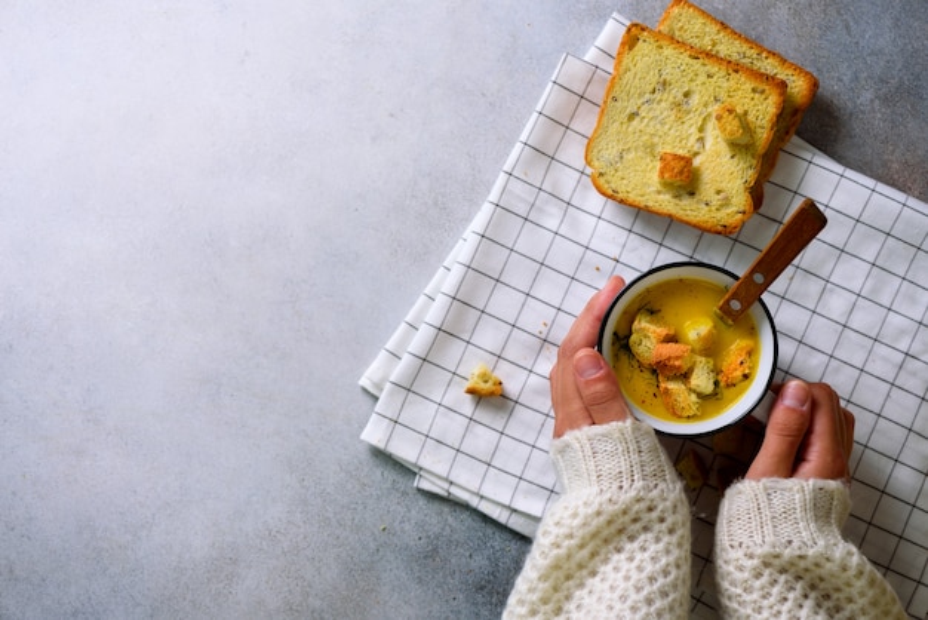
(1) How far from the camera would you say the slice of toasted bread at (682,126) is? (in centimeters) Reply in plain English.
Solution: The slice of toasted bread at (682,126) appears at a camera distance of 85.5 centimeters.
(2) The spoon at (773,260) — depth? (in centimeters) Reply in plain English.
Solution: The estimated depth of the spoon at (773,260) from the camera is 79.2 centimeters.
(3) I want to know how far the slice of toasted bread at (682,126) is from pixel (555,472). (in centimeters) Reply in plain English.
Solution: Measured point to point, the slice of toasted bread at (682,126) and pixel (555,472) are 24.0 centimeters apart.
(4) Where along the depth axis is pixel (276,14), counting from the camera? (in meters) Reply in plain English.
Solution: The distance from the camera to pixel (276,14) is 0.902 meters.
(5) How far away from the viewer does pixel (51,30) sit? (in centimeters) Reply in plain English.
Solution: The z-distance from the camera to pixel (51,30) is 90.4 centimeters.
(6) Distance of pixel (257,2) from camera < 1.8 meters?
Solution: yes
